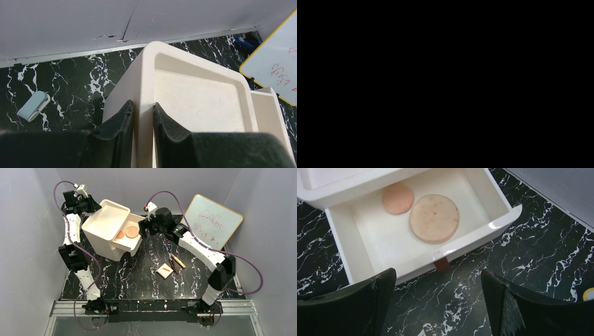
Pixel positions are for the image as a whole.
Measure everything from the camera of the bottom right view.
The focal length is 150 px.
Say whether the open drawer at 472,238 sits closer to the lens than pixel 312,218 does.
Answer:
yes
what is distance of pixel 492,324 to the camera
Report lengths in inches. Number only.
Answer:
4.6
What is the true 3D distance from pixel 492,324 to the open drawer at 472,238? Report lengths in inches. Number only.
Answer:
4.5
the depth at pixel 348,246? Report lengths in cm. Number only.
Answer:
22.1
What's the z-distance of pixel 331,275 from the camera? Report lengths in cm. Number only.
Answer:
42.9
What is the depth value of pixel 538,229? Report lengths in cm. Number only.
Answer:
42.9
